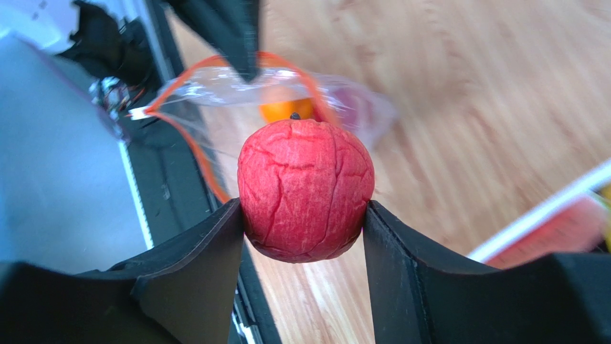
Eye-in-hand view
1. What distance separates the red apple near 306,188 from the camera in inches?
I'd say 5 inches.
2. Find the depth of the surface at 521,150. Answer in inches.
Close to 15 inches.
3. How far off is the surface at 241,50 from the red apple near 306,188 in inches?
It's about 6 inches.
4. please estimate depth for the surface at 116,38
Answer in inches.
It's about 18 inches away.
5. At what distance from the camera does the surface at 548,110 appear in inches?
The surface at 548,110 sits about 15 inches away.
